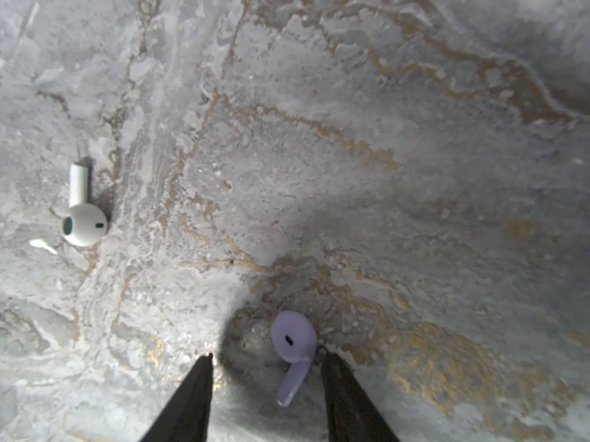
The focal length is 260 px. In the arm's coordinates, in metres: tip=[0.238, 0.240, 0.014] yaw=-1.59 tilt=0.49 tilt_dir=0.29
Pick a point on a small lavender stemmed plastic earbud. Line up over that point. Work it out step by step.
Small lavender stemmed plastic earbud: at (293, 331)
Spot straight below the gripper: (268, 359)
Gap right in the picture ≈ 0.010 m
Gap up in the picture ≈ 0.013 m
Picture right, in the arm's axes = (cos(yaw), sin(yaw)) = (cos(-1.59), sin(-1.59)) = (-0.019, -1.000)
Picture up, in the arm's axes = (-sin(yaw), cos(yaw)) = (1.000, -0.019)
Move = gap right × picture right + gap up × picture up = 0.010 × (-0.019, -1.000) + 0.013 × (1.000, -0.019) = (0.013, -0.010) m
Target = tip + move = (0.238, 0.240) + (0.013, -0.010) = (0.251, 0.230) m
Length of the move = √(0.013² + (-0.010)²) = 0.016 m
Lined up already (within 0.02 m)? 0.016 < 0.02, so yes
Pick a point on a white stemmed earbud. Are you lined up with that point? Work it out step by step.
White stemmed earbud: at (86, 222)
Spot straight below the gripper: (268, 359)
Gap right in the picture ≈ -0.069 m
Gap up in the picture ≈ 0.052 m
Picture right, in the arm's axes = (cos(yaw), sin(yaw)) = (cos(-1.59), sin(-1.59)) = (-0.019, -1.000)
Picture up, in the arm's axes = (-sin(yaw), cos(yaw)) = (1.000, -0.019)
Move = gap right × picture right + gap up × picture up = -0.069 × (-0.019, -1.000) + 0.052 × (1.000, -0.019) = (0.053, 0.068) m
Target = tip + move = (0.238, 0.240) + (0.053, 0.068) = (0.291, 0.308) m
Length of the move = √(0.053² + 0.068²) = 0.086 m
Lined up (within 0.02 m)? 0.086 ≥ 0.02, so no
